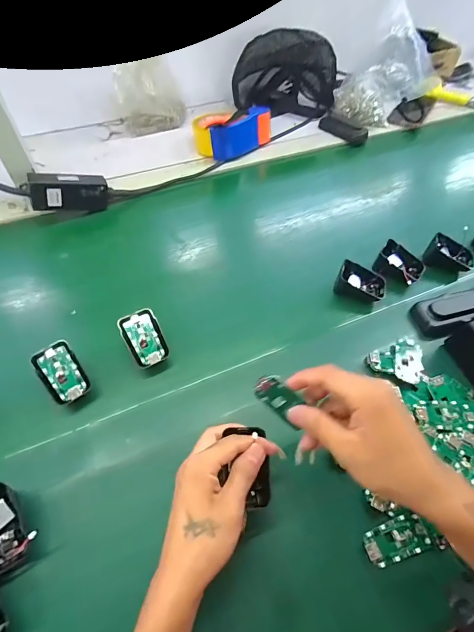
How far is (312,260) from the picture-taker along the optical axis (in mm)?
922

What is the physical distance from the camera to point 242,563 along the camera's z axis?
30.5 cm

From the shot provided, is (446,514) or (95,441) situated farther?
(95,441)

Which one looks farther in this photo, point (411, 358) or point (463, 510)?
point (411, 358)

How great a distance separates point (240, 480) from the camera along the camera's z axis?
0.29m

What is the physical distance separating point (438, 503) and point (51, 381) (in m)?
0.39

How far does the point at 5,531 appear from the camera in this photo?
0.31 meters

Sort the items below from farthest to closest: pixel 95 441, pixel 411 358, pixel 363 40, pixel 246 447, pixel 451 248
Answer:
pixel 363 40 → pixel 451 248 → pixel 411 358 → pixel 95 441 → pixel 246 447

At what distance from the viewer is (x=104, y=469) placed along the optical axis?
36.1 centimetres

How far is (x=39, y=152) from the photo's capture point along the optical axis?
69.5 centimetres

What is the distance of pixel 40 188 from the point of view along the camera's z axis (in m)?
0.53

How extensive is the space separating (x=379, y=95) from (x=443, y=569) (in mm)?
855

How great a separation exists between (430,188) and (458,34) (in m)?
0.48

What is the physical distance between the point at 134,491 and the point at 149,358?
0.475 feet

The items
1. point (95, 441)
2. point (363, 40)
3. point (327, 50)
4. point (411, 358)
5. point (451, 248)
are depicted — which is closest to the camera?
point (95, 441)

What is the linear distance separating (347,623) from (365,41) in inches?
55.94

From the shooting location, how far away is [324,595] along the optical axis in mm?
294

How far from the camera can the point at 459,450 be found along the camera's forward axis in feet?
1.18

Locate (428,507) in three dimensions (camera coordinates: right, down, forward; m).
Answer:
(0.141, 0.140, 0.252)

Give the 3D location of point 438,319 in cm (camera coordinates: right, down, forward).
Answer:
(26.4, 0.4, 44.9)

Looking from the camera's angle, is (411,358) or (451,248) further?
(451,248)

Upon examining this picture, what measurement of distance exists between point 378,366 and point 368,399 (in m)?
0.17

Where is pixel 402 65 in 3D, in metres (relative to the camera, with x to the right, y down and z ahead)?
(0.331, -0.501, 0.688)
